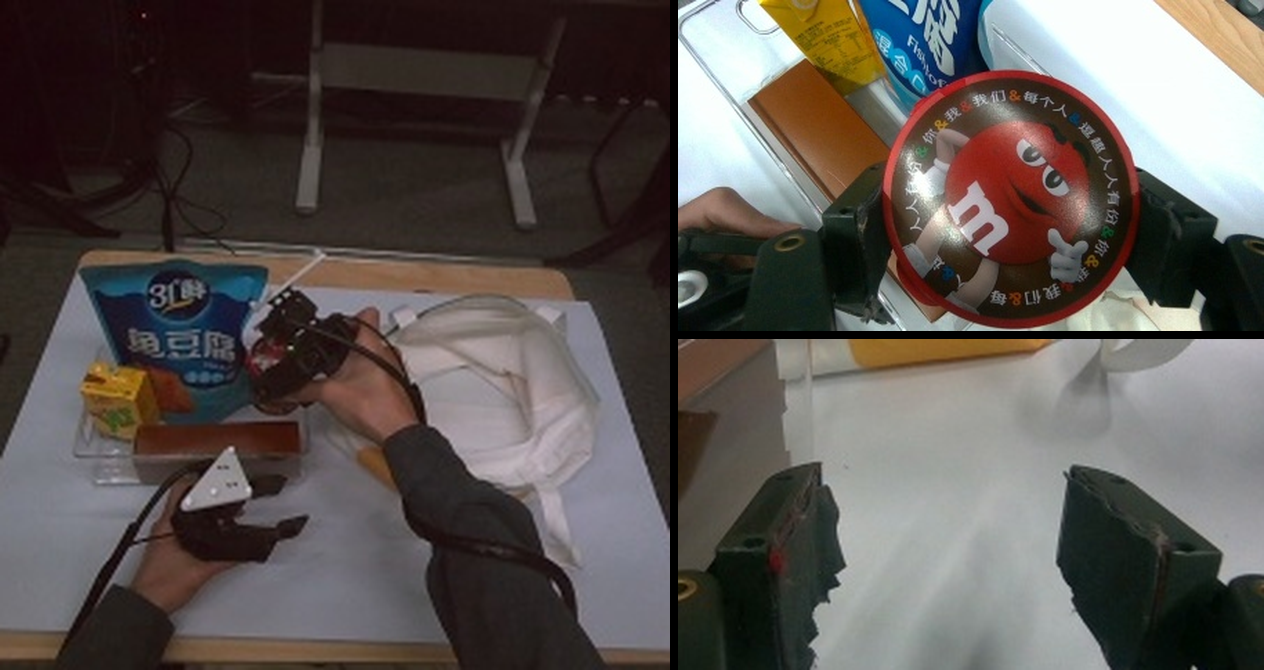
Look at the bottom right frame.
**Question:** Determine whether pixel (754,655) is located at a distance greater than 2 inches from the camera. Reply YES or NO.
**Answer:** YES.

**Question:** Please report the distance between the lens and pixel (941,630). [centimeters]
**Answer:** It's about 12.9 centimeters away.

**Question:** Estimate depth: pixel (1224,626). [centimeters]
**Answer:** 7.2 centimeters or so.

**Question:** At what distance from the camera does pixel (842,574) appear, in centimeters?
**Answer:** I'd say 13.3 centimeters.

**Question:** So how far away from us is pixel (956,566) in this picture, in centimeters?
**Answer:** Depth: 14.3 centimeters.

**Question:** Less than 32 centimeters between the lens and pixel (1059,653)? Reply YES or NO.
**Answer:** YES.

